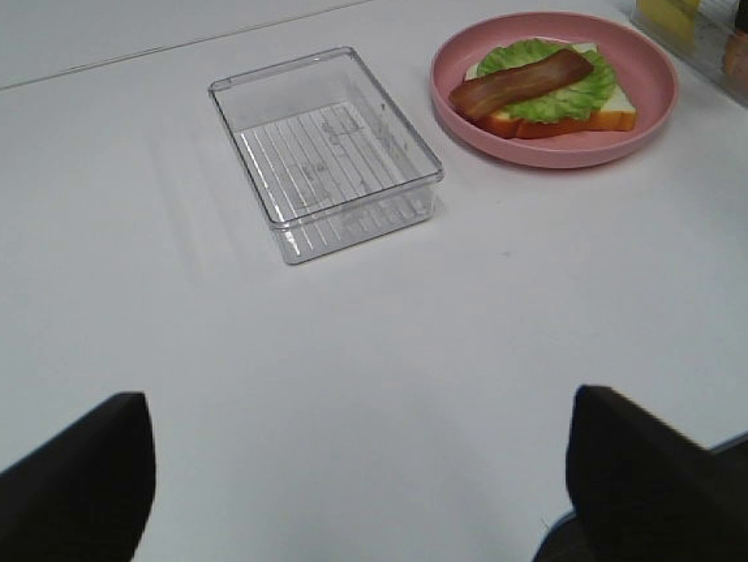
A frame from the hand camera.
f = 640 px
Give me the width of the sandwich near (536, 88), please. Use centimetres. 14.1 cm
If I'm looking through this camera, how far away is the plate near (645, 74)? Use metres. 0.575 m
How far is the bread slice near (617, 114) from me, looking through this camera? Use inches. 21.0 in
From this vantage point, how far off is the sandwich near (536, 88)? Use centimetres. 54.6 cm
